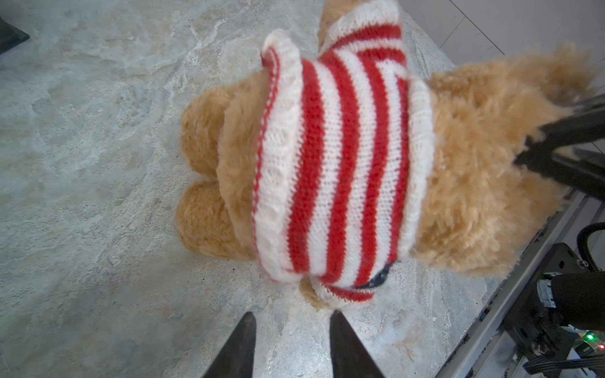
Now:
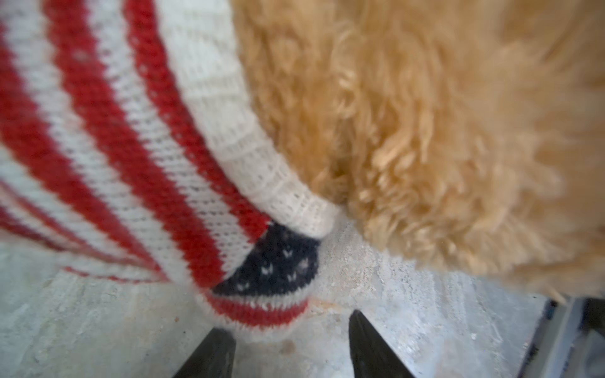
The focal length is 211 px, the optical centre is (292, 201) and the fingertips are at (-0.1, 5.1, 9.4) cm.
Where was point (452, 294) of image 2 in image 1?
[426, 289]
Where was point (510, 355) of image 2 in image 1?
[454, 336]
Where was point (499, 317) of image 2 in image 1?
[452, 311]
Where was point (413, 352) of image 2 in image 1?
[394, 320]
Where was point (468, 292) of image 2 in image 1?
[437, 290]
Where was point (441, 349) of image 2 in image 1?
[412, 322]
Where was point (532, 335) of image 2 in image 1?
[469, 326]
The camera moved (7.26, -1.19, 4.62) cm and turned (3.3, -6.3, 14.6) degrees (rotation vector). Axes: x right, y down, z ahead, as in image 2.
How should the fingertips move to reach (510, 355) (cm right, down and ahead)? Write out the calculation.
Match in image 1: (454, 336)
Lens distortion: small, but non-square pixels can throw off triangulation
Depth by eye: about 17.3 cm
Right of the camera: about 18.1 cm
Down from the camera: about 11.8 cm
Offset = (right, down, depth) - fingertips = (18.1, 11.8, 17.3) - (-0.1, 5.1, 9.4) = (18.2, 6.7, 7.9) cm
Is that point where the fingertips would close? no
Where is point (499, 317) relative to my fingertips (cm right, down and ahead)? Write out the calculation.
Match in image 1: (452, 311)
Lens distortion: small, but non-square pixels can throw off triangulation
Depth by eye: about 18.5 cm
Right of the camera: about 18.4 cm
Down from the camera: about 9.5 cm
Offset = (right, down, depth) - fingertips = (18.4, 9.5, 18.5) - (-0.1, 5.1, 9.4) = (18.5, 4.4, 9.1) cm
Is that point where the fingertips would close? no
